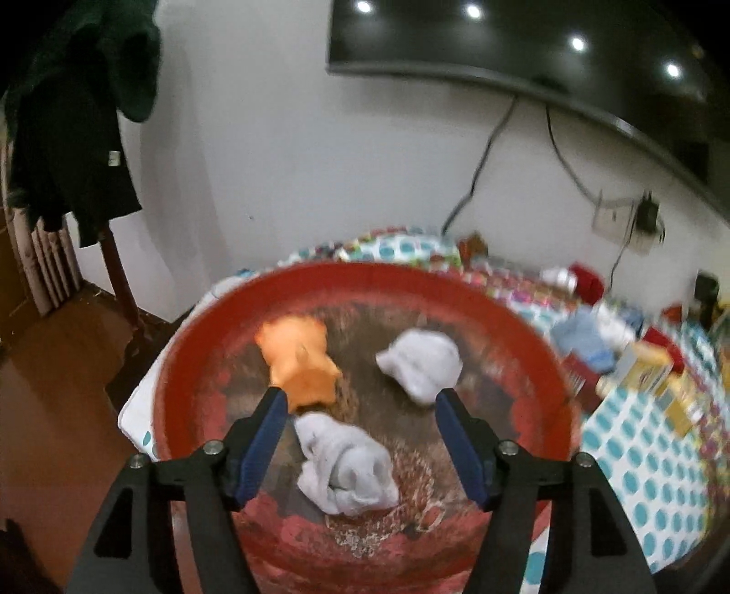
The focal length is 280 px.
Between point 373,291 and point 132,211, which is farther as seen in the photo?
point 132,211

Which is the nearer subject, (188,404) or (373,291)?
(188,404)

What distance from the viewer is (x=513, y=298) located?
0.36m

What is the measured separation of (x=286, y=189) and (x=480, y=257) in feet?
1.41

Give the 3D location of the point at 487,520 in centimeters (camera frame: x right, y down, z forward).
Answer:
(8.0, 12.8, 12.9)

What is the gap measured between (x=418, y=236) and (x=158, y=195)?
84.9 centimetres

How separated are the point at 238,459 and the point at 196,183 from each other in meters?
0.81

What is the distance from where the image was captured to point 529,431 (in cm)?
18.4

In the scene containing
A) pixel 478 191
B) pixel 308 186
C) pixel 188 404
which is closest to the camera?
pixel 188 404

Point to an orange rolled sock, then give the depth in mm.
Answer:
[299, 359], 176 mm

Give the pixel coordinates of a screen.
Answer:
[524,41]

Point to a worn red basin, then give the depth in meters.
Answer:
(524, 338), 0.244 meters

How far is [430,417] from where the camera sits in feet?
0.66

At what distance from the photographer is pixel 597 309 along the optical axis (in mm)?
273

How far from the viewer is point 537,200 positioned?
40.6cm

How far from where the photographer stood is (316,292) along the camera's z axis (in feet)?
1.09

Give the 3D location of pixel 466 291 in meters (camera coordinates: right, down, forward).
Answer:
(0.120, -0.027, 0.303)

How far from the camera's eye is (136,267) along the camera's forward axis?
3.147ft

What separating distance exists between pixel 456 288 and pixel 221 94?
690mm

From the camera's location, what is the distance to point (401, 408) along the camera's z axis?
206 mm
